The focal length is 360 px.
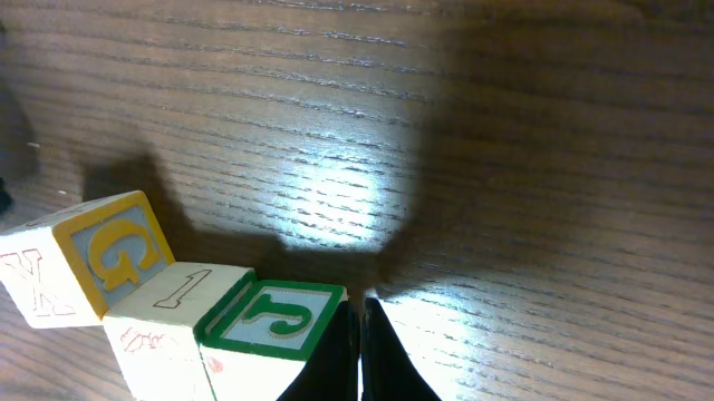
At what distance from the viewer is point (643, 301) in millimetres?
83

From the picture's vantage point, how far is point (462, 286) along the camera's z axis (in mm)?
95

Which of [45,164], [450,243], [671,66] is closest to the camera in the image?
[671,66]

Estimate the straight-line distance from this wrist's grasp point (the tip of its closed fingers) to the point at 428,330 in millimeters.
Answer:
23

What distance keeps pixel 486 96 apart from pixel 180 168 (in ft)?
0.282

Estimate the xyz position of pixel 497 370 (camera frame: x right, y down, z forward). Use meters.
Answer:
(0.040, 0.048, 0.101)

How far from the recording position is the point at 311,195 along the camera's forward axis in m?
0.098

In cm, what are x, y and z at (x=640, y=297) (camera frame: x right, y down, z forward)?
(6.7, 2.3, 8.3)

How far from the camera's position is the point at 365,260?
100 mm

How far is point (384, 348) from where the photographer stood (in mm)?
68

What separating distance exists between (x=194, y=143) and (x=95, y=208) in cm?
3.2

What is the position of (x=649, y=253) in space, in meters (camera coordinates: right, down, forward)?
(0.065, 0.012, 0.079)

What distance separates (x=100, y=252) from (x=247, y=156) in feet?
0.155

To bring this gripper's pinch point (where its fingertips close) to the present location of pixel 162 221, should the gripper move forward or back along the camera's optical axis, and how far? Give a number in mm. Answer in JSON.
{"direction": "forward", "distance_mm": 21}

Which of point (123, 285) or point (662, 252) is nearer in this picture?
point (662, 252)

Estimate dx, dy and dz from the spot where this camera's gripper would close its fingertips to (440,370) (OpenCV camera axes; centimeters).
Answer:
(2.6, 1.6, 1.2)

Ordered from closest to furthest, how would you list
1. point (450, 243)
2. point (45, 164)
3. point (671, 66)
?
point (671, 66) < point (450, 243) < point (45, 164)

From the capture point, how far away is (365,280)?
0.336 ft

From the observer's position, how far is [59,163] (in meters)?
0.120

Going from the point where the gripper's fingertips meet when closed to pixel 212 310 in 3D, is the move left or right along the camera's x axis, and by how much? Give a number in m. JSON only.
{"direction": "left", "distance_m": 0.036}

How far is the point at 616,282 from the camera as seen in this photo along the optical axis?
0.274 feet

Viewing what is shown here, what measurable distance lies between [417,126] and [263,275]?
0.066 m

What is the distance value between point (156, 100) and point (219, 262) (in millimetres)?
51

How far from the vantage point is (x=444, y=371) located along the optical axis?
0.348ft

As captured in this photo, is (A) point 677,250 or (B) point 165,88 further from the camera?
(B) point 165,88

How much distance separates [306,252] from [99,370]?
127mm

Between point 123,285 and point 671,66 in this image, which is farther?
point 123,285
